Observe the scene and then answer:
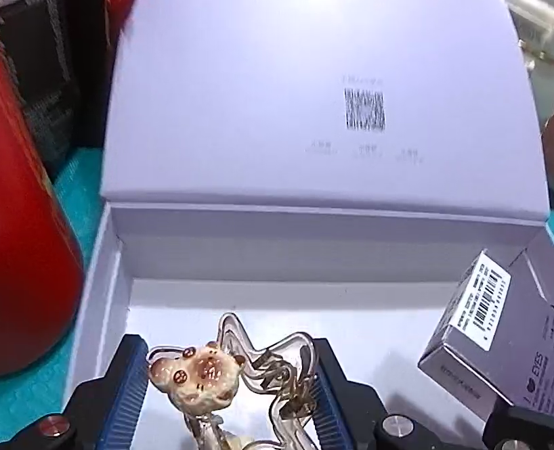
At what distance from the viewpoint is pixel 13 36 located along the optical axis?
0.519ft

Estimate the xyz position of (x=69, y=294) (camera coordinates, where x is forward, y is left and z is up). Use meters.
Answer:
(0.168, 0.092, -0.031)

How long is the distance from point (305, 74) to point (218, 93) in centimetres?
4.0

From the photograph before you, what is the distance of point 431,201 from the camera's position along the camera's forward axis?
178 millimetres

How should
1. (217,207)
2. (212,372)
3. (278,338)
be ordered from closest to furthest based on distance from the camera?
(212,372) < (217,207) < (278,338)

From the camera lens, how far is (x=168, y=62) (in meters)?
0.17

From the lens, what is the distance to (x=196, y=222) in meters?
0.17

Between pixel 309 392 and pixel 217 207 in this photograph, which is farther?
pixel 217 207

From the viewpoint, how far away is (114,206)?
159 mm

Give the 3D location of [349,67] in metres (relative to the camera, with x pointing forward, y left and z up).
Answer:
(0.181, -0.035, 0.073)

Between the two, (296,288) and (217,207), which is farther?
(296,288)

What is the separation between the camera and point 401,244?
192 millimetres

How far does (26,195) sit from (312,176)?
0.370 feet

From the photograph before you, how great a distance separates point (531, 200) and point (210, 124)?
0.542 feet

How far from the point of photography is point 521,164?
0.19 meters

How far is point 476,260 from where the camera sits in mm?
132

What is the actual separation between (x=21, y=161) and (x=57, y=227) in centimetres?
4.1

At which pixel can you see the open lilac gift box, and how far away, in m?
(115, 323), 0.163 m
